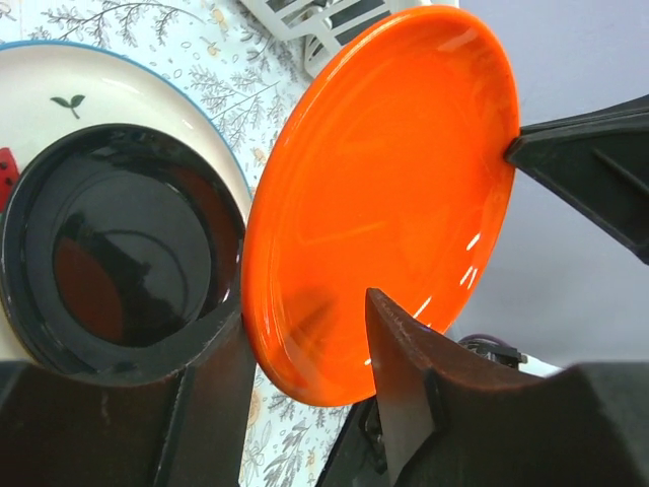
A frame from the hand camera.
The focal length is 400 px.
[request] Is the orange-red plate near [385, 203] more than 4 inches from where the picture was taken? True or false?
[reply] True.
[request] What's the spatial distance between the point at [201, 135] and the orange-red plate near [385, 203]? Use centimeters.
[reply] 18 centimeters.
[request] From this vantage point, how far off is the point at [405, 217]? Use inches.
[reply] 7 inches.
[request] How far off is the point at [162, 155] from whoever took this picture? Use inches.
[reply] 9 inches.
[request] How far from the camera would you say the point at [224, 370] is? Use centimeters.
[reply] 9 centimeters.
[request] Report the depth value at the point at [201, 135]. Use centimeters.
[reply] 29 centimeters.
